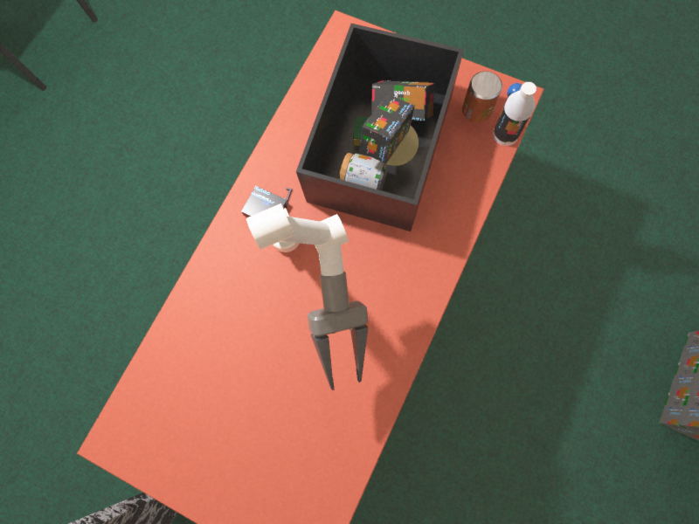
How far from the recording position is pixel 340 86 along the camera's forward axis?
3.803 feet

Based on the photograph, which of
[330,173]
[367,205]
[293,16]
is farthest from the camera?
[293,16]

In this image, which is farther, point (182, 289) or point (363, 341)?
point (182, 289)

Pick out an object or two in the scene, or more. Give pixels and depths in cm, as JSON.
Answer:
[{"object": "jar", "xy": [363, 170], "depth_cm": 112.0}, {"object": "can", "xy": [481, 96], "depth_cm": 113.0}, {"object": "bottle", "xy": [515, 115], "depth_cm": 109.0}, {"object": "box", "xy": [407, 93], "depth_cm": 113.9}]

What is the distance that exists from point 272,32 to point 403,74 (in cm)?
114.0

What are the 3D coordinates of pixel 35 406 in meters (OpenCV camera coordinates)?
(-1.114, 0.513, 1.772)

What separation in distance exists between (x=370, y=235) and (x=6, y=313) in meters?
1.522

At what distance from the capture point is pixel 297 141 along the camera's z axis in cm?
124.5

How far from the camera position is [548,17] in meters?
2.086

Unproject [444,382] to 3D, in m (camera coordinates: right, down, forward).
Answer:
(0.328, 0.418, 1.726)

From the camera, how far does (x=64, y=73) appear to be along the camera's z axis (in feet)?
6.983

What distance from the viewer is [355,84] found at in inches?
50.21

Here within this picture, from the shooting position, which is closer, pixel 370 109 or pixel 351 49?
pixel 351 49

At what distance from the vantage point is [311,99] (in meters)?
1.273

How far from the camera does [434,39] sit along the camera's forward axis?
2085 millimetres

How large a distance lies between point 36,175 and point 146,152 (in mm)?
451

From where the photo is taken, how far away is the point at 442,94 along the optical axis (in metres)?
1.255

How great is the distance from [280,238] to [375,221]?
1.504 ft
